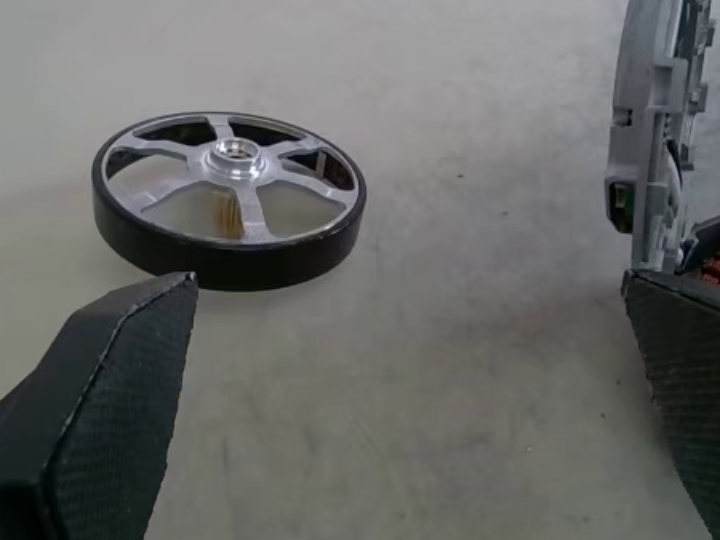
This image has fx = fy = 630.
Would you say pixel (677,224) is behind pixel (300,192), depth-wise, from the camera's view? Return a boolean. false
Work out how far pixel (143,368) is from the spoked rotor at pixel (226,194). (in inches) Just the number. 4.1
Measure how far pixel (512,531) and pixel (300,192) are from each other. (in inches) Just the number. 4.1
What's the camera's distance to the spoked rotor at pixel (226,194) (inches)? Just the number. 6.9
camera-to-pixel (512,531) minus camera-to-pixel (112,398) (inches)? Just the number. 2.8
